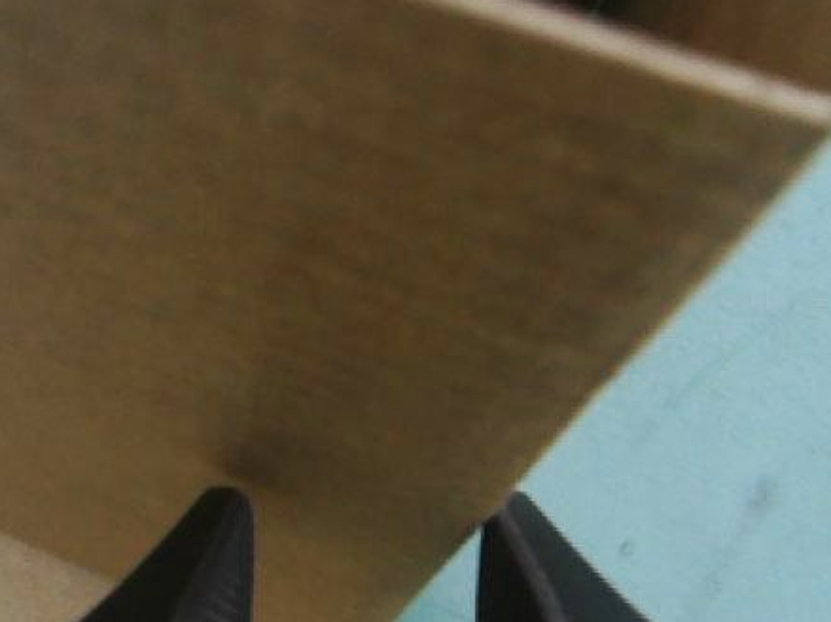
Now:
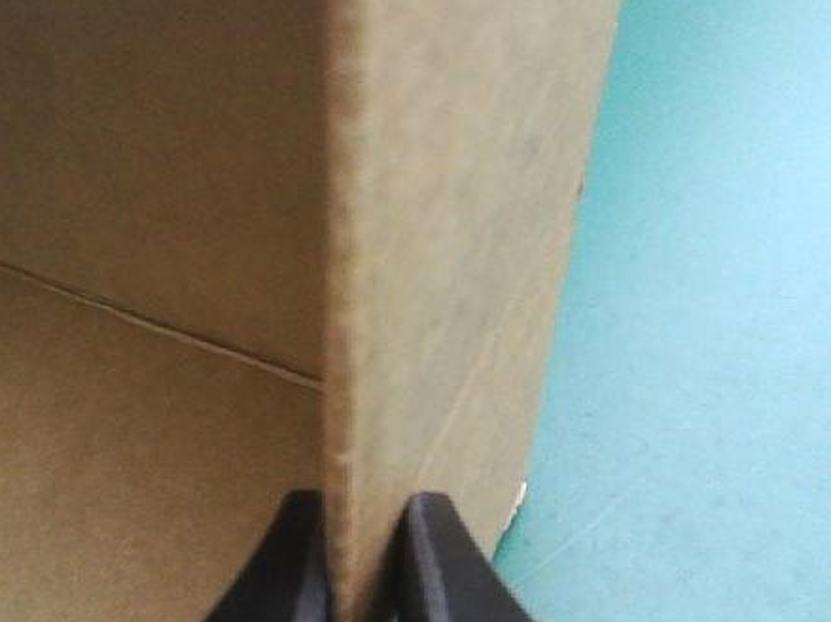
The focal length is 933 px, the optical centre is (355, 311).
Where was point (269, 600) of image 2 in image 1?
on the gripper
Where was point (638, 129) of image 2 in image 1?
out of view
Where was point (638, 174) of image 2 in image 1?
out of view
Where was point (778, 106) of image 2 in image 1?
out of view
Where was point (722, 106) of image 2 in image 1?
out of view
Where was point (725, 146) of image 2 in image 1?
out of view
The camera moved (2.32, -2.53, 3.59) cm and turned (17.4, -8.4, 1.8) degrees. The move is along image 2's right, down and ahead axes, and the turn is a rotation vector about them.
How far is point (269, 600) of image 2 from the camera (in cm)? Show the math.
Same point in image 1: it moves with the camera, so can't triangulate
Depth: about 8.9 cm
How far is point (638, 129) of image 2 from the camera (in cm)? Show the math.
Same point in image 1: out of view, so can't triangulate
Depth: about 31.8 cm
